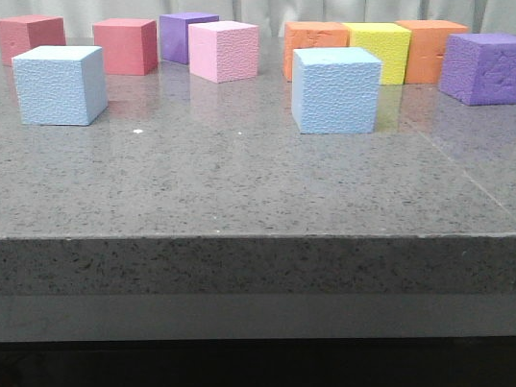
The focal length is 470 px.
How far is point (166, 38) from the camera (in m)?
0.655
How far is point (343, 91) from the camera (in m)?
0.376
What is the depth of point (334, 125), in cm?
38.6
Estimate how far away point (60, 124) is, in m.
0.413
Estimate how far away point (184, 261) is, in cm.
26.1
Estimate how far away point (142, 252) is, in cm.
25.8
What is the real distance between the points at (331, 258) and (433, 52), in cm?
36.1
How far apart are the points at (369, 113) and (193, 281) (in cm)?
20.9
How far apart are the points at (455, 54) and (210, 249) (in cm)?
35.5
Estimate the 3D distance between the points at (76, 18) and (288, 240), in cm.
73.0
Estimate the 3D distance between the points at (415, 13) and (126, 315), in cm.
76.7
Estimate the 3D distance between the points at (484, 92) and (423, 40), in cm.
9.7
